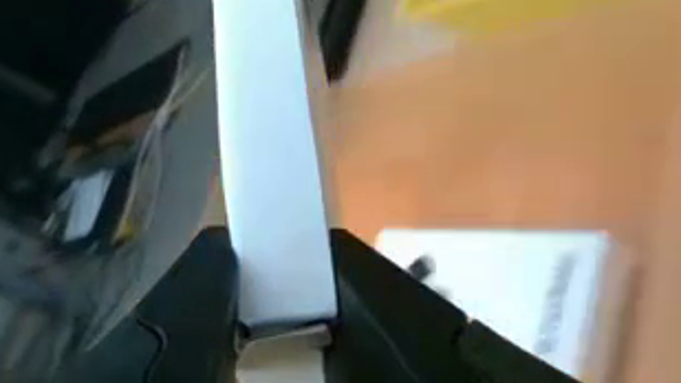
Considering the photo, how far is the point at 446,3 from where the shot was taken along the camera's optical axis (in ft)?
1.089

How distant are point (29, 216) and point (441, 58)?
3.569 meters

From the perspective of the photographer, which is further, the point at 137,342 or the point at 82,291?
the point at 82,291

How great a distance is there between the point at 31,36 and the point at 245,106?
13.511ft

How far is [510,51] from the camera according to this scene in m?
0.362

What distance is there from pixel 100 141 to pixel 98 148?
0.035m

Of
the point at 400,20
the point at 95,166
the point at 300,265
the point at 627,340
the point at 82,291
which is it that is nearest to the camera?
the point at 300,265

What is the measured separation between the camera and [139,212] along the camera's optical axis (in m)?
2.741

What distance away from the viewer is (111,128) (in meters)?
3.319

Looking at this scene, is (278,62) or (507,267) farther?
(507,267)

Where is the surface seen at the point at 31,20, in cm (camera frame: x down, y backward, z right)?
(-96.2, -375.0, -173.7)

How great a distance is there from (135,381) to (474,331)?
0.035 m

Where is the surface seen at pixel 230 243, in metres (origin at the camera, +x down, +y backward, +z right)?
(0.007, -0.097, -0.015)

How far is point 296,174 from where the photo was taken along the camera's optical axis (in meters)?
0.101

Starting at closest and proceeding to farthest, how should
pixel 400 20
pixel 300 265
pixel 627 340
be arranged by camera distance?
pixel 300 265 < pixel 627 340 < pixel 400 20

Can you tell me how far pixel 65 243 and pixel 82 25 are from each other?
4.618 ft

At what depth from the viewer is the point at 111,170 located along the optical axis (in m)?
3.137

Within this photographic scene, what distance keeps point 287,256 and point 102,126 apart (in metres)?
3.511

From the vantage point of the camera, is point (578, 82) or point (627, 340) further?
point (578, 82)

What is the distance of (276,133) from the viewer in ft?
0.341

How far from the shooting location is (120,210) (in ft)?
9.518

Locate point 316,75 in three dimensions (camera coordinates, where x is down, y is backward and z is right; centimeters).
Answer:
(-2.0, -12.2, -0.4)

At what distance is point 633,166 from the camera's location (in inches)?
11.39
